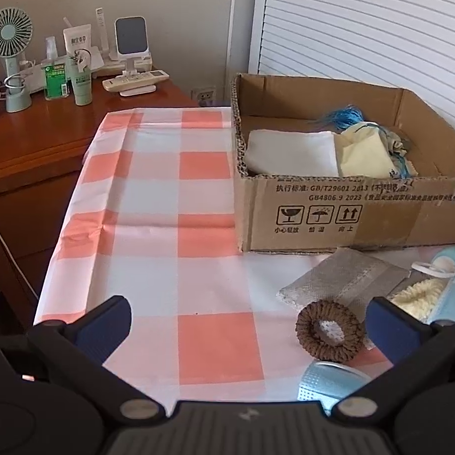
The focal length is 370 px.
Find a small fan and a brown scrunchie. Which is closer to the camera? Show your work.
Small fan: at (8, 32), depth ≈ 54.3 cm
Brown scrunchie: at (322, 310), depth ≈ 24.3 cm
Compare the depths: 24.3 < 54.3
Answer: brown scrunchie
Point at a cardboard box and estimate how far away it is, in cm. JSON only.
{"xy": [281, 213], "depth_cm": 28.5}
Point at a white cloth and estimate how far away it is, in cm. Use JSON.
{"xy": [273, 152], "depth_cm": 38.7}
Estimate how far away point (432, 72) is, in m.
0.594
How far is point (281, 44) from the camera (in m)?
0.941
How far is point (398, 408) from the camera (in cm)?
6.0
